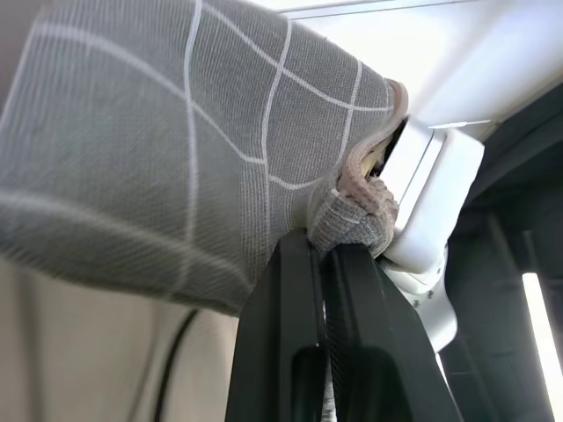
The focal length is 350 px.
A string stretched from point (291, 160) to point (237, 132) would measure 2 centimeters.
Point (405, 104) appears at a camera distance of 13 centimeters.
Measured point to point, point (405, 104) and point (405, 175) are 4 centimeters apart.
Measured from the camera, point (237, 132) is 11 centimeters away.
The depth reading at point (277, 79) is 12 centimeters.
